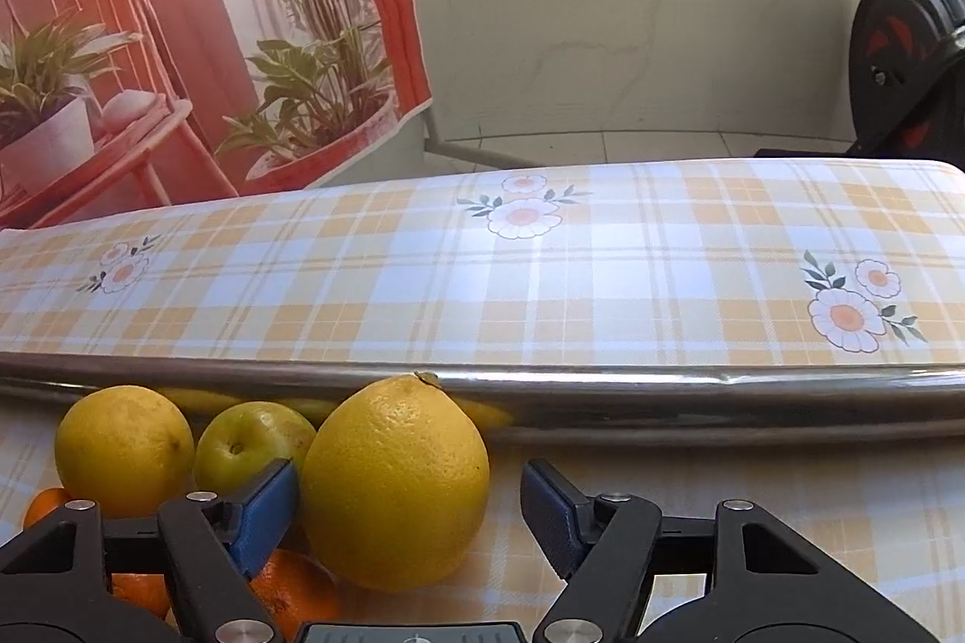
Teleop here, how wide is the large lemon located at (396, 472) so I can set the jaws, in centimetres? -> 4.6 centimetres
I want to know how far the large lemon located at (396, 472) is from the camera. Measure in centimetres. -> 12.5 centimetres
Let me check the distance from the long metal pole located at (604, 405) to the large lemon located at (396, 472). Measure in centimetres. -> 8.0 centimetres
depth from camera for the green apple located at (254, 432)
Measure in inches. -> 6.9 inches
